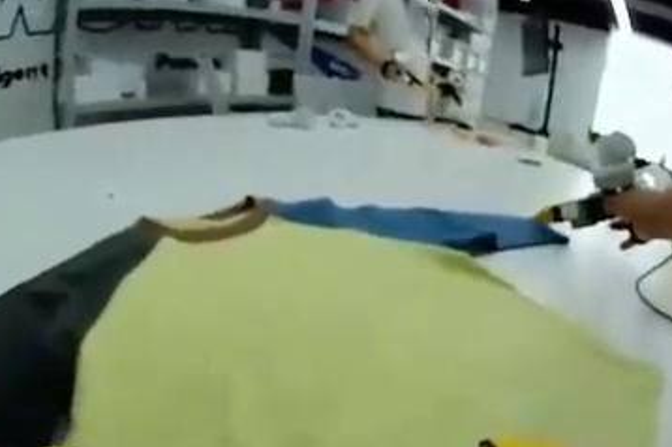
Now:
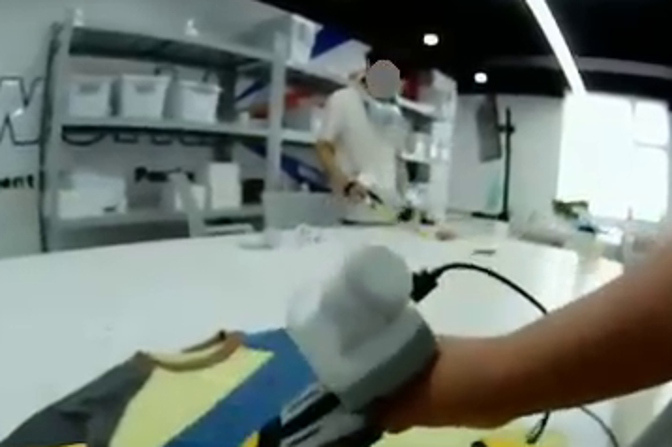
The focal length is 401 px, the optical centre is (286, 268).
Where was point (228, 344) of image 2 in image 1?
[255, 213]
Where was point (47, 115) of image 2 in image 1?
[63, 3]
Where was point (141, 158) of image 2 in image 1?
[164, 45]
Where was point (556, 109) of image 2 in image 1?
[601, 42]
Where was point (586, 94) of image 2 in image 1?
[632, 34]
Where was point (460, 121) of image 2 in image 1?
[501, 36]
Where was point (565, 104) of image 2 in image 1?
[611, 39]
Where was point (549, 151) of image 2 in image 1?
[589, 81]
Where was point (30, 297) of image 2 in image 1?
[27, 170]
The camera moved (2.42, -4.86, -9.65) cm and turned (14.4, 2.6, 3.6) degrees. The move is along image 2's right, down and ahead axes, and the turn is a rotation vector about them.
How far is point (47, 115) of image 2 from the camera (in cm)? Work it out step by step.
In image 1: (63, 3)
Lens distortion: too large to triangulate
Depth by eye ≈ 209.1 cm
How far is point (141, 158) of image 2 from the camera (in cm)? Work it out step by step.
In image 1: (164, 45)
Lens distortion: too large to triangulate
Depth by eye ≈ 270.1 cm
